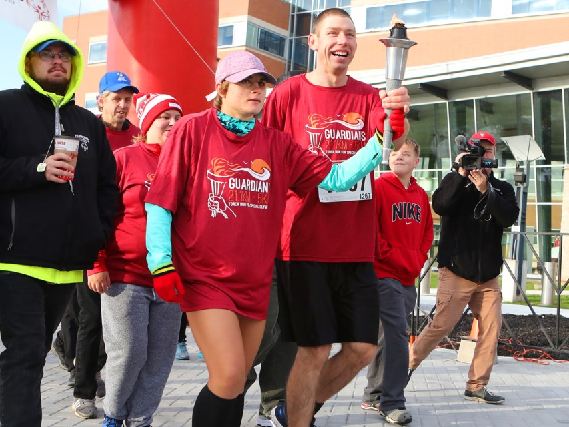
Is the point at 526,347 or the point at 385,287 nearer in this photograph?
the point at 385,287

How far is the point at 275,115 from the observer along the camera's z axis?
15.2ft

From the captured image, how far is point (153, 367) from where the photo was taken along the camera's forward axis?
465cm

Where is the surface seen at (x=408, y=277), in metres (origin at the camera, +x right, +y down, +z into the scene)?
(0.98, 0.51, 5.95)

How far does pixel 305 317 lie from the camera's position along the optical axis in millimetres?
4413

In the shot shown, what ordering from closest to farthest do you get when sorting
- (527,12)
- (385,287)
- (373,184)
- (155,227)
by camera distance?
1. (155,227)
2. (373,184)
3. (385,287)
4. (527,12)

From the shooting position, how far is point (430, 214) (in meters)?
6.64

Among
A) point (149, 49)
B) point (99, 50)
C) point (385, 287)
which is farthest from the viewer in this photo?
point (99, 50)

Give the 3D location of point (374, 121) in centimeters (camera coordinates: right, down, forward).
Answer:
(53, -55, 445)

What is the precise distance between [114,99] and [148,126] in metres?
1.35

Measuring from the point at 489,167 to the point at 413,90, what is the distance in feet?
60.1

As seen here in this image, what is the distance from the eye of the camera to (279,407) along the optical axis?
5.07m

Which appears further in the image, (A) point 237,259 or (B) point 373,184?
(B) point 373,184

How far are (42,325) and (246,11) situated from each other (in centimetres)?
4169

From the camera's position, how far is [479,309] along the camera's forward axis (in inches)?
268

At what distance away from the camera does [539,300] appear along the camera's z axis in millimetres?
17019

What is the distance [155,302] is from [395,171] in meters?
2.44

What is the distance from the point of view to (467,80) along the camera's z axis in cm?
2283

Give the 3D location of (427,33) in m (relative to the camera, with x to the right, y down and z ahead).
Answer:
(7.04, -8.87, 37.17)

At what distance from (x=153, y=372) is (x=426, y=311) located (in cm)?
864

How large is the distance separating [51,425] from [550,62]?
1812cm

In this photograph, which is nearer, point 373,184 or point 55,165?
point 55,165

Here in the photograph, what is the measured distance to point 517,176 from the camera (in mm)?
14573
